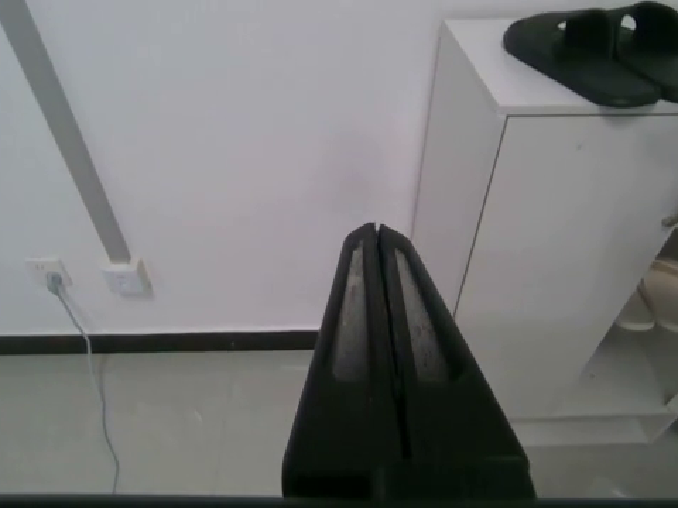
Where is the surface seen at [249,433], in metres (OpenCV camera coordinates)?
(-0.158, 0.314, 0.798)

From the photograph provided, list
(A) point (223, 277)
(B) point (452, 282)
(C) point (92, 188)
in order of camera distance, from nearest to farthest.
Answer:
(B) point (452, 282), (C) point (92, 188), (A) point (223, 277)

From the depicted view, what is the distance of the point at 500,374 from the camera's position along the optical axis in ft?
2.030

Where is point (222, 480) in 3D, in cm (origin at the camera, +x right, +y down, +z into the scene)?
(-19.2, 37.1, 74.7)

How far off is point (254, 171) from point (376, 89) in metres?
0.199

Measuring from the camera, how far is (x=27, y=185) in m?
0.640

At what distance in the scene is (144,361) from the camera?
2.881 ft

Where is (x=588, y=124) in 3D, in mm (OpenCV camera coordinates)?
(196, -102, 364)

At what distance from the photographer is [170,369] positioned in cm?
87.1

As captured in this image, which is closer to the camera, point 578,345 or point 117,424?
point 578,345

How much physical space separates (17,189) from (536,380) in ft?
2.542

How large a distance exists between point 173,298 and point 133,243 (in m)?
0.131

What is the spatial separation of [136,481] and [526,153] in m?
0.758

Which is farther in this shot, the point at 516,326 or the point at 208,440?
the point at 208,440

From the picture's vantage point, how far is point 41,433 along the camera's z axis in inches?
30.96

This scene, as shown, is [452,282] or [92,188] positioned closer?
[452,282]

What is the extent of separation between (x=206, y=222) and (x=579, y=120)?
0.518m

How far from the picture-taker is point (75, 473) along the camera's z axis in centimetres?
74.7

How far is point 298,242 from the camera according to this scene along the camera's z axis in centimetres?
73.3

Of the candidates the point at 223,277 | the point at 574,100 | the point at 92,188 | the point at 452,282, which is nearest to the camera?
the point at 574,100

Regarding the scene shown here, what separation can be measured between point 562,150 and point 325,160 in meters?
0.334

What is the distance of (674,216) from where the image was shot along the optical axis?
433 mm

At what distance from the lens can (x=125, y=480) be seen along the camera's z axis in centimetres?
74.3
